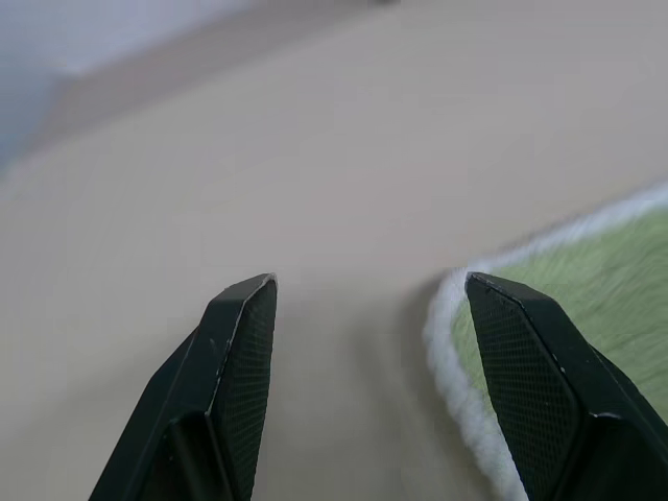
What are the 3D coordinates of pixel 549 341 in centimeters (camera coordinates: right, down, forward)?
(3.5, 1.5, 6.7)

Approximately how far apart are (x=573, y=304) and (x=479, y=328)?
0.219 feet

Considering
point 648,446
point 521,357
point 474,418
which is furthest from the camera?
point 474,418

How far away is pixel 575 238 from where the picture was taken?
158 mm

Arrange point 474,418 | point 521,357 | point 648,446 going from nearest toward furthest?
point 648,446, point 521,357, point 474,418

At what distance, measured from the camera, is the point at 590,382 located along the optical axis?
6.1 centimetres

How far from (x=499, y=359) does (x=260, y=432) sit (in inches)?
1.98

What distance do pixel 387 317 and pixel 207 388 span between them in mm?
98

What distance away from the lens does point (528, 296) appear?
0.078 m

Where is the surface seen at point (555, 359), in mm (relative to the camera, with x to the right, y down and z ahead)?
(35, 17, 64)

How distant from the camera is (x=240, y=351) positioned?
0.071m

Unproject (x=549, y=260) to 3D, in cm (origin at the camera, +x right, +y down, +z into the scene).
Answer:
(8.1, 0.3, 15.5)

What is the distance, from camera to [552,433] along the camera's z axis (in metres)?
0.065

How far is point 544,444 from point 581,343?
0.058ft

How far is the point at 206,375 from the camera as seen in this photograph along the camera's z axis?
62 millimetres

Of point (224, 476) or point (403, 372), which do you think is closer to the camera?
point (224, 476)

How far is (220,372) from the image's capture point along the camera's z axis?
63 mm

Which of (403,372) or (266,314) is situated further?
(403,372)

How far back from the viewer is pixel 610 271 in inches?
5.76

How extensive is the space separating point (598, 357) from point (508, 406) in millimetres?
23

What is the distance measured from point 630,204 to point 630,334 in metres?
0.059

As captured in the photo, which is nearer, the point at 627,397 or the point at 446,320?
the point at 627,397

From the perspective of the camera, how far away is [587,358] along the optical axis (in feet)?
0.210
